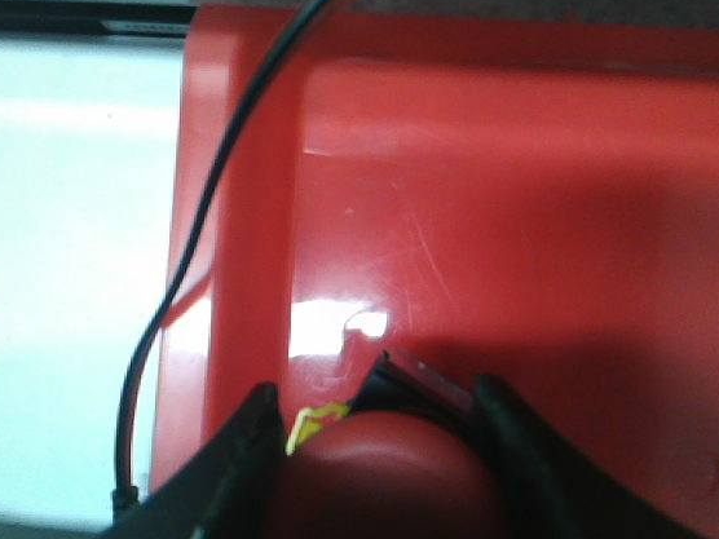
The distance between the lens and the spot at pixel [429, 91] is 7.1 inches.
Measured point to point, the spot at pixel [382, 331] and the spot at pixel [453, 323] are 0.8 inches apart.
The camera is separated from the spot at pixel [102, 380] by 7.4 inches.
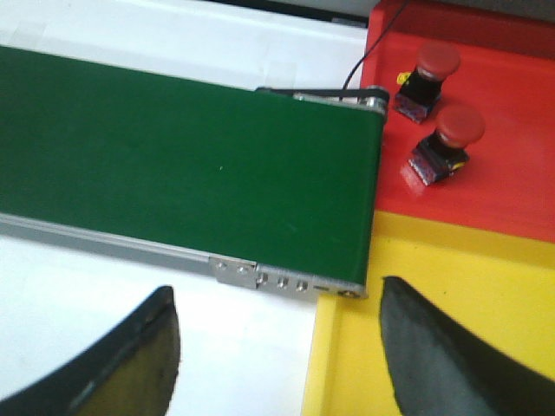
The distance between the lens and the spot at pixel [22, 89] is 13.8 inches.
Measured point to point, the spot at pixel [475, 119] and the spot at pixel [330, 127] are 4.4 inches apart.
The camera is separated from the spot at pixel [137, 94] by 13.8 inches.
